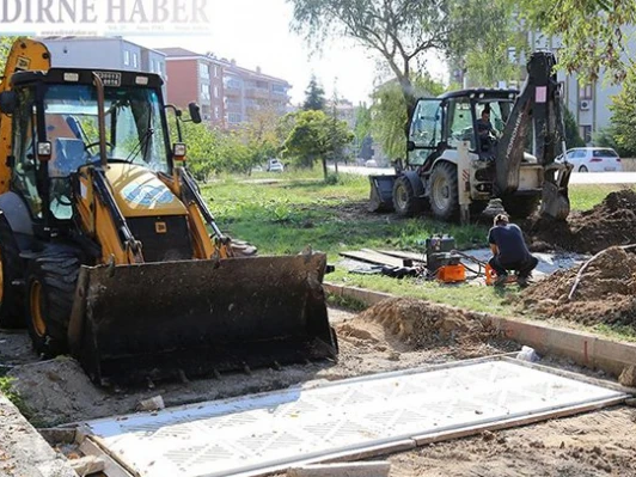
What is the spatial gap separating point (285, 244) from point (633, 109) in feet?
116

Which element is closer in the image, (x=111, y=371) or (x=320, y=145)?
(x=111, y=371)

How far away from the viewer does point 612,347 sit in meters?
7.50

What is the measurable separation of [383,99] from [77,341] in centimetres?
3106

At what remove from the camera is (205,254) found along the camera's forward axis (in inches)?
324

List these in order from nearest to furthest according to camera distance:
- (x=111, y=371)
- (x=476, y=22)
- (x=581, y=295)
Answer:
(x=111, y=371), (x=581, y=295), (x=476, y=22)

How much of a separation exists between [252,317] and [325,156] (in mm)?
40408

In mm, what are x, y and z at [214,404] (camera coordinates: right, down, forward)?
(-793, 1276, 6653)

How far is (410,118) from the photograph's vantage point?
2026 cm

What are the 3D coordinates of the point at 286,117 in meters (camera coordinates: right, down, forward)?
(-2.75, -10.52, 75.23)

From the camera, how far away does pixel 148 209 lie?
26.8ft

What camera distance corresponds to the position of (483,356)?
8.27 meters

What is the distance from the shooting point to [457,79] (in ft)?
126

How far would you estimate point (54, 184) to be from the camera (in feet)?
29.5

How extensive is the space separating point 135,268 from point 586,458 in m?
3.89

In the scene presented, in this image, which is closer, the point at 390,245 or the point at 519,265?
the point at 519,265

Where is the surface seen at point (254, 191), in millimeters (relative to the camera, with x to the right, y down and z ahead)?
(-2668, -1948, 36131)

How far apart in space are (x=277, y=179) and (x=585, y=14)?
4345 centimetres

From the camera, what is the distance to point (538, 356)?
8251 mm

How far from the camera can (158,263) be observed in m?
7.29

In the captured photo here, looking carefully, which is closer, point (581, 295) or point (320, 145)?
point (581, 295)

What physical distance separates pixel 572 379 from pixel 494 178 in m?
10.1

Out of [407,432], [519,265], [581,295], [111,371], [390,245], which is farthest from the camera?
[390,245]
